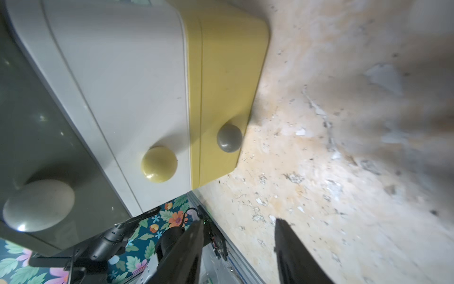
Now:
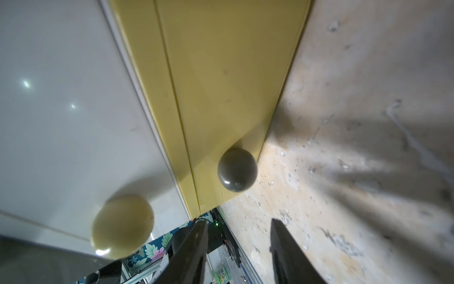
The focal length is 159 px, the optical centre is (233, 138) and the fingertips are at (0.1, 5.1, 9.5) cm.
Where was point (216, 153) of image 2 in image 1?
[217, 126]
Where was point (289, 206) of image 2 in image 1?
[265, 168]
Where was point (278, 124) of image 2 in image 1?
[255, 109]
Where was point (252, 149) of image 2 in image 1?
[239, 126]
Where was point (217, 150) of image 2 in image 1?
[217, 124]
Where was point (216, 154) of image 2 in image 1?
[216, 127]
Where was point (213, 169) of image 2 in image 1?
[213, 139]
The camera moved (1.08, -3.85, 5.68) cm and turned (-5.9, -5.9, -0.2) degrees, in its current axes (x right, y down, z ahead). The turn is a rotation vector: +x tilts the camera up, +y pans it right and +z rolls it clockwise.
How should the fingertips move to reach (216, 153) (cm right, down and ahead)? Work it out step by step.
Same point in image 1: (217, 126)
Lens distortion: small
Without the rotation = (217, 126) rotated by (5.9, 5.9, 0.2) degrees = (233, 109)
Shift in y = 109 - 153 = -44 px
Pixels from centre = 109 - 138 = -29 px
Depth = (focal length * move down - pixels from centre * move ahead) / shift = (159 * (-3.85) - (-29) * 5.68) / (-44) = (-612.15 - (-164.72)) / (-44) = -447.43 / (-44) = 10.2 cm
Right of the camera = (x - centre x) * depth / focal length = (216 - 233) * 10.2 / 159 = -1.1 cm
Down from the camera = (y - centre y) * depth / focal length = (153 - 138) * 10.2 / 159 = 1.0 cm
From the fingertips = (right, down, depth) - fingertips = (-1.1, 1.0, 10.2) - (0.1, 5.1, 9.5) = (-1.2, -4.1, 0.7) cm
Between the fingers? no
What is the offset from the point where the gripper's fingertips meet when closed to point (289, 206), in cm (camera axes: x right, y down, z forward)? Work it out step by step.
Same point in image 1: (265, 168)
Lens distortion: small
Without the rotation = (265, 168) rotated by (5.9, 5.9, 0.2) degrees = (282, 152)
Shift in y = 152 - 206 = -54 px
Pixels from centre = 152 - 138 = 14 px
Depth = (focal length * move down - pixels from centre * move ahead) / shift = (159 * (-3.85) - 14 * 5.68) / (-54) = (-612.15 - 79.52) / (-54) = -691.67 / (-54) = 12.8 cm
Right of the camera ≈ 4.5 cm
Down from the camera ≈ 5.1 cm
From the fingertips = (right, down, depth) - fingertips = (4.5, 5.1, 12.8) - (0.1, 5.1, 9.5) = (4.4, 0.0, 3.3) cm
Between the fingers? no
